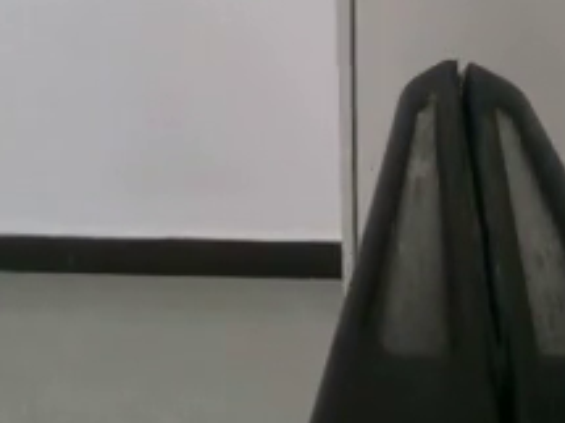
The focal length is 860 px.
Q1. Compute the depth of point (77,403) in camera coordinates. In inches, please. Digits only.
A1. 39.4

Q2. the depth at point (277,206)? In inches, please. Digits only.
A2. 39.6

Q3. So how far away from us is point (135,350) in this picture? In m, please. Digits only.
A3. 1.037

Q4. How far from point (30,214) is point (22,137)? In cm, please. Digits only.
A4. 11.9

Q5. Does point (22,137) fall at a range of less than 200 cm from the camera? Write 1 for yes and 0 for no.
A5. 1

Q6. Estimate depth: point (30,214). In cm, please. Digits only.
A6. 105.0

